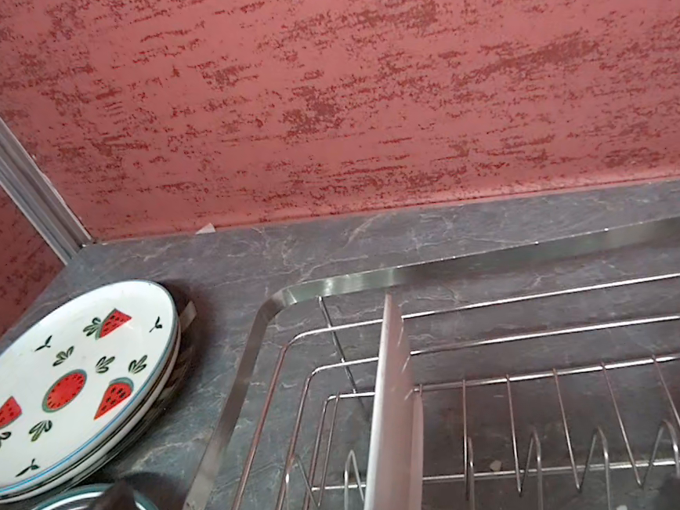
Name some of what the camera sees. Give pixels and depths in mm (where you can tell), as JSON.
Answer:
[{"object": "dish rack", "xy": [457, 265]}, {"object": "edge-on plate", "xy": [391, 409], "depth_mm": 189}, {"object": "prongs", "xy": [540, 465], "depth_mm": 321}]

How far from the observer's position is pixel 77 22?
1.847 ft

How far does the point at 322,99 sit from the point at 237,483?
335 millimetres

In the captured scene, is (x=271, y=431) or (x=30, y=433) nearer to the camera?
(x=271, y=431)

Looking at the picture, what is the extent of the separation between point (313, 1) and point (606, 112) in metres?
0.28

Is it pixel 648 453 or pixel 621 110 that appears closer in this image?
pixel 648 453

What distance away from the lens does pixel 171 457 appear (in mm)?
441

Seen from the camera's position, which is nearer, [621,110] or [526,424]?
[526,424]

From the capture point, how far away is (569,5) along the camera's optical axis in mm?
403

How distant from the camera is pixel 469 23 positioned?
0.44 meters

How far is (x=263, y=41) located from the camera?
510mm

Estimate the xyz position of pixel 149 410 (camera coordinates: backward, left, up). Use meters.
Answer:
(-0.454, 0.152, -0.116)

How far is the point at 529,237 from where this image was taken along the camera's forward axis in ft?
1.52

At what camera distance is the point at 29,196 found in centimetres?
74.1

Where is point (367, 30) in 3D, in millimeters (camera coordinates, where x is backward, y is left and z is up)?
(-470, -26, 193)

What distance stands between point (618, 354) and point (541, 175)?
0.22 m

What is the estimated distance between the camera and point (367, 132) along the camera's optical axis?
0.54 metres

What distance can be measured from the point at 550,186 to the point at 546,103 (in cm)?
8.8
